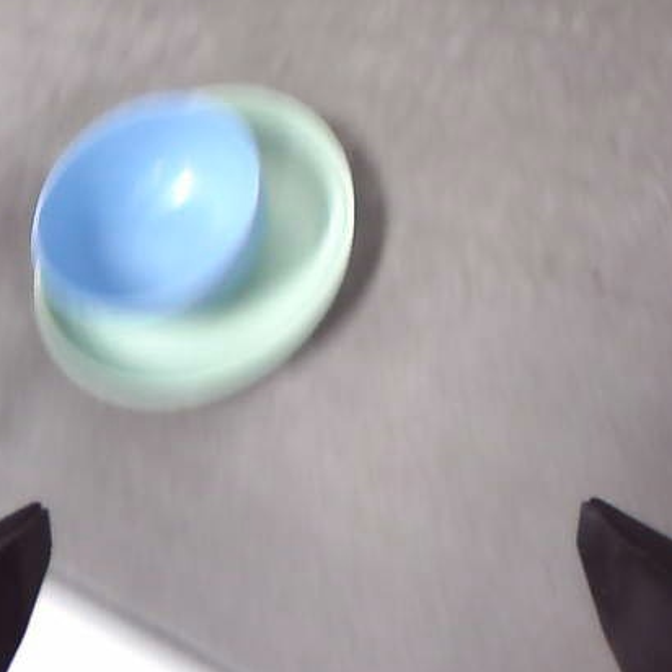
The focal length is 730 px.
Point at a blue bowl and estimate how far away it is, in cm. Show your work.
Pixel: (147, 204)
Opposite edges: (38, 203), (256, 203)
Size in the image = 256 - 38 = 218 px
True size ≈ 12.6 cm
Distance from the camera = focal length · true size / size in the image = 730 · 12.6 / 218 = 42.2 cm
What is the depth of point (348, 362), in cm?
39.0
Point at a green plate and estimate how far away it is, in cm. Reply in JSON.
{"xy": [183, 359], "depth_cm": 41.9}
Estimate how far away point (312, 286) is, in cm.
40.6
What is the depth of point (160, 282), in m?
0.438
